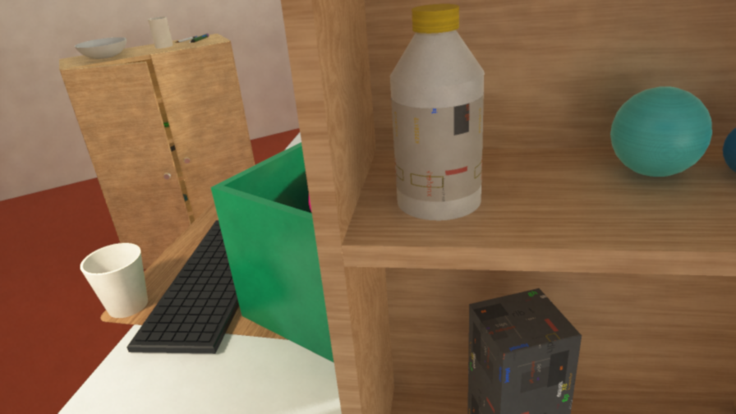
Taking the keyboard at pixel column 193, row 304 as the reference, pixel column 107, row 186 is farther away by 139.6 centimetres.
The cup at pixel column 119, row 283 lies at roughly 79.9 centimetres from the camera.
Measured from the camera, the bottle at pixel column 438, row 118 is 34.2 centimetres away.
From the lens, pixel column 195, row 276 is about 89.0 centimetres away.
